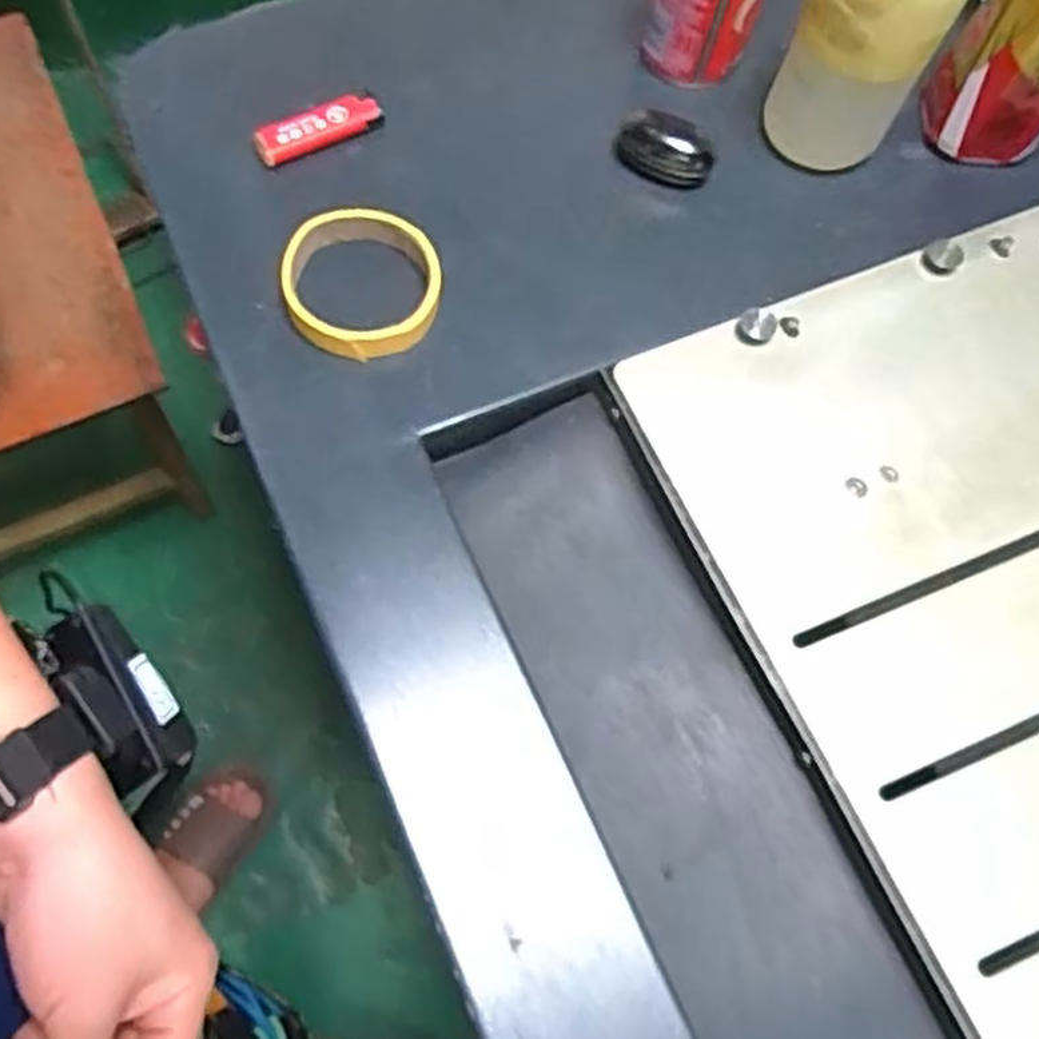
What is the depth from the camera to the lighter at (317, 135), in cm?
59.2
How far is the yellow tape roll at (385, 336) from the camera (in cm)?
54.9
